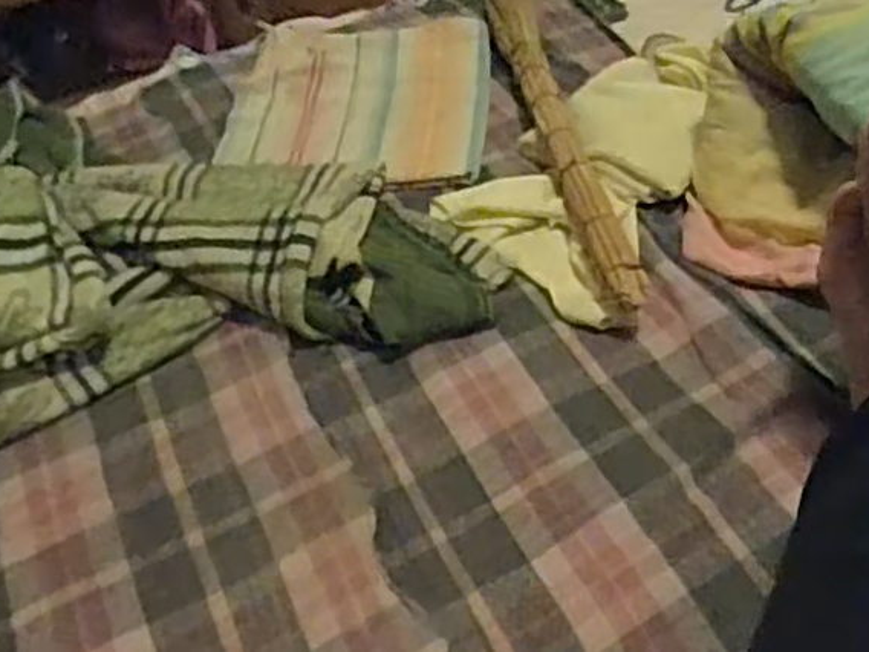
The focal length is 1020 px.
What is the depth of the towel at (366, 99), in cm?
100.9
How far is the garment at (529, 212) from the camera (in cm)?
90.8
